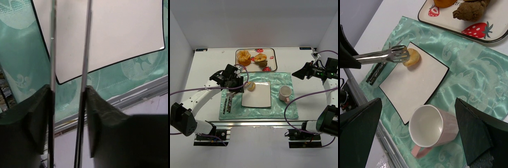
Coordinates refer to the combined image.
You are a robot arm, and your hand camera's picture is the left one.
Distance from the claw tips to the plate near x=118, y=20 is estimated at 17.5 cm.
